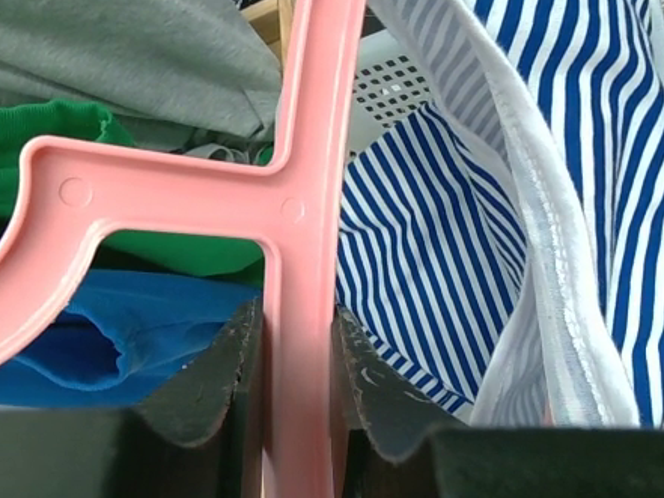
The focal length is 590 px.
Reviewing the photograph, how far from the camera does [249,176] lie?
0.122 metres

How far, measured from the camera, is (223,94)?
50.7cm

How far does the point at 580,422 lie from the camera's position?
15.1 centimetres

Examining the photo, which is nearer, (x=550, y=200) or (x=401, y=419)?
(x=401, y=419)

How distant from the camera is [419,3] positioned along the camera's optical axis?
15.1 cm

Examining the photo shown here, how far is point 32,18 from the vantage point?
39.2cm

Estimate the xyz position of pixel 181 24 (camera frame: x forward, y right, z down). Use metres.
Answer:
(0.434, -0.113, -0.168)

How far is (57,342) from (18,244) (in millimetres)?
218

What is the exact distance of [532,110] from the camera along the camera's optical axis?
151 millimetres

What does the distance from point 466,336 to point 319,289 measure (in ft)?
0.752

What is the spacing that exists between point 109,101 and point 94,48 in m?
0.045

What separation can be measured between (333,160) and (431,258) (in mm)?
236

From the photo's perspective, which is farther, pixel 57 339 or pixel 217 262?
pixel 217 262

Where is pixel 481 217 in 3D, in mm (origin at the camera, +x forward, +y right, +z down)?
(347, 87, -19)

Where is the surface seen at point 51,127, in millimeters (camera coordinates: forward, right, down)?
(291, -142, -62)

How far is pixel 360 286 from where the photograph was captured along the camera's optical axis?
1.265 ft

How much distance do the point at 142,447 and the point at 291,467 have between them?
93mm

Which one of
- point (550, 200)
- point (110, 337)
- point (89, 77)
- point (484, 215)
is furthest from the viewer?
point (89, 77)

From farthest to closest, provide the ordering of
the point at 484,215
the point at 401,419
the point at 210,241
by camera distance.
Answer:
the point at 210,241
the point at 484,215
the point at 401,419

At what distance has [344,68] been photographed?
0.431 ft

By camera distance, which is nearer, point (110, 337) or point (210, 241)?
point (110, 337)

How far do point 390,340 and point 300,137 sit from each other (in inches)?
10.23

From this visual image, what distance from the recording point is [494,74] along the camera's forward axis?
152 millimetres
